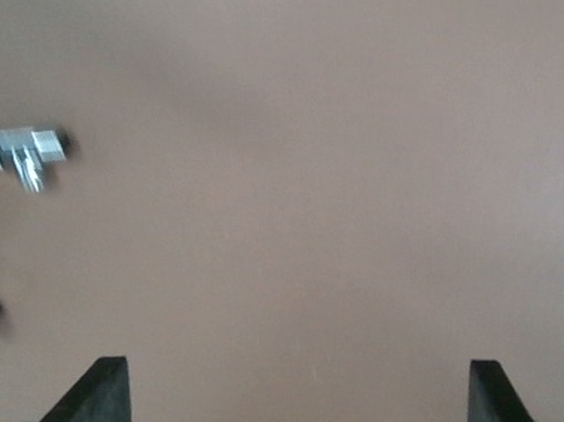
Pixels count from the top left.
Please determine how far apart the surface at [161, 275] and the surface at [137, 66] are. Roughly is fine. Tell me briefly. Roughly 15 cm.
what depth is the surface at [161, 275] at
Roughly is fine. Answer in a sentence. I'd estimate 44 cm.
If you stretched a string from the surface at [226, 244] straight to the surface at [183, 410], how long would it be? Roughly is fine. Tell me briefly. ~14 cm
